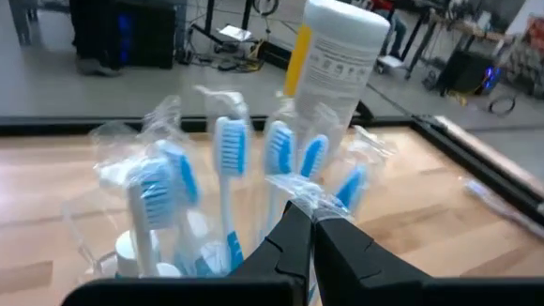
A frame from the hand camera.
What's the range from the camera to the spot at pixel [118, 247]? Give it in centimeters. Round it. 18 cm.
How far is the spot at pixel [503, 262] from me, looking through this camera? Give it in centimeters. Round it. 38 cm.
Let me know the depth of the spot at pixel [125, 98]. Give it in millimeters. 2109 mm.
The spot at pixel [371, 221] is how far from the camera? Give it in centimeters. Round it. 39 cm.
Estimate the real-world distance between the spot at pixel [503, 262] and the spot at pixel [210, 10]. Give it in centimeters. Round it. 338 cm.
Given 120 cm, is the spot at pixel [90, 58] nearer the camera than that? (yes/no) No.
